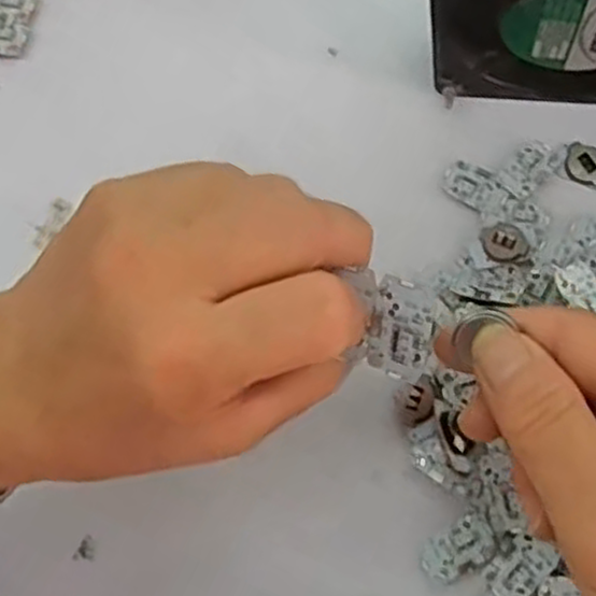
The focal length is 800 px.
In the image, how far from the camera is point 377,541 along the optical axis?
1.058 ft

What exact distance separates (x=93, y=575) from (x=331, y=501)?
0.329 feet

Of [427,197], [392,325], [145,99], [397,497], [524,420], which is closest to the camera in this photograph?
[524,420]

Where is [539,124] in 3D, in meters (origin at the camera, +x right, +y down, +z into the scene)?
(0.111, -0.080, 0.352)

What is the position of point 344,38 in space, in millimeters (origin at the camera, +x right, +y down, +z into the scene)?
(23, -129, 388)

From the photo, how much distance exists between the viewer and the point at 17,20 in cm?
41.8

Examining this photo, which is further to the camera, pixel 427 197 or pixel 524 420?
pixel 427 197

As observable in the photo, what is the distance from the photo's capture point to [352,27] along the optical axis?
0.387 meters

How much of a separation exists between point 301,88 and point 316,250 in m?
0.202

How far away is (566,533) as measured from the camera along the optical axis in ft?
0.611

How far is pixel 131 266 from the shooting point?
0.201m

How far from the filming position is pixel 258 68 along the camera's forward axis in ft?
1.298

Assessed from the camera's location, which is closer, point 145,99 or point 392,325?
point 392,325

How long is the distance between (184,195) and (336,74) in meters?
0.192

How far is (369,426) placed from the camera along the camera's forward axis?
1.090ft

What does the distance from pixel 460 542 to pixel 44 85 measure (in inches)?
11.44

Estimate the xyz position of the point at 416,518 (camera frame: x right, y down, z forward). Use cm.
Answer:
(4.8, 8.8, 32.1)

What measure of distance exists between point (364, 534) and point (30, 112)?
0.254m

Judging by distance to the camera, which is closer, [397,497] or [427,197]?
[397,497]

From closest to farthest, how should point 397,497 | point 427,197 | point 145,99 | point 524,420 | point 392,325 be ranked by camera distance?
point 524,420 < point 392,325 < point 397,497 < point 427,197 < point 145,99

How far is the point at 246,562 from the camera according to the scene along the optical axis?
33.2 centimetres

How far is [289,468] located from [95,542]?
8.5 cm

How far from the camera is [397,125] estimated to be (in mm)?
375
